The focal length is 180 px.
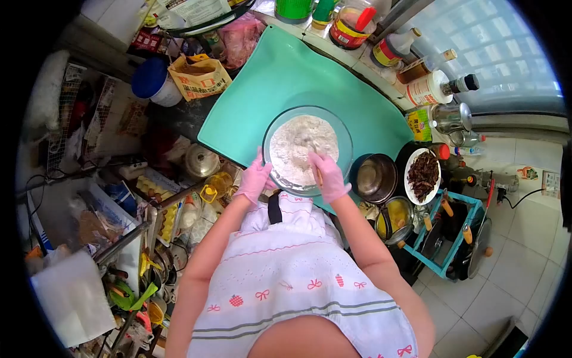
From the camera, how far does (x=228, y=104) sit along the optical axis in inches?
20.98

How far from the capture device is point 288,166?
0.586 meters

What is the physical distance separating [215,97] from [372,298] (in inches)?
27.01

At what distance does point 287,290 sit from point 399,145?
69.7 cm

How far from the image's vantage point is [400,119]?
59.8cm

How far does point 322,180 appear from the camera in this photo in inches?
17.71

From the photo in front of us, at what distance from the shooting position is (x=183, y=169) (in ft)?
3.330

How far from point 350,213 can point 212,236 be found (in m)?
0.334

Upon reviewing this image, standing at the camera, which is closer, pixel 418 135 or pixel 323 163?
pixel 323 163

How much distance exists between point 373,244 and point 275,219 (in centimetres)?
24.5

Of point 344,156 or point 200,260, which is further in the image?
point 344,156

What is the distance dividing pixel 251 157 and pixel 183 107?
13.10 inches

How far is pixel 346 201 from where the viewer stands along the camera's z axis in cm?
45.9

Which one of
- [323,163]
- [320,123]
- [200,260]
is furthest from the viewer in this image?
[320,123]

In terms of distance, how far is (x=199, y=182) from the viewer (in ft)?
3.425

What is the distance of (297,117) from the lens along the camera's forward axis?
536 mm

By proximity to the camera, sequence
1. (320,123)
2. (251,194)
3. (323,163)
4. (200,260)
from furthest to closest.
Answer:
(320,123)
(323,163)
(251,194)
(200,260)

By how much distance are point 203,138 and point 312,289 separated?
56.8 centimetres

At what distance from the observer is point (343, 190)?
46.3 centimetres

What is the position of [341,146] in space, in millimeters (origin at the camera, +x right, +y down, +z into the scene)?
(144, -126, 574)

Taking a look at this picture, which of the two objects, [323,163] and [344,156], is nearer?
[323,163]

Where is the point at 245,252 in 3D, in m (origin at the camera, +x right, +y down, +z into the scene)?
(-0.087, 0.113, 0.291)

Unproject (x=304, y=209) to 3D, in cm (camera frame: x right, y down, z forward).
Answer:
(2.0, 6.0, 47.6)
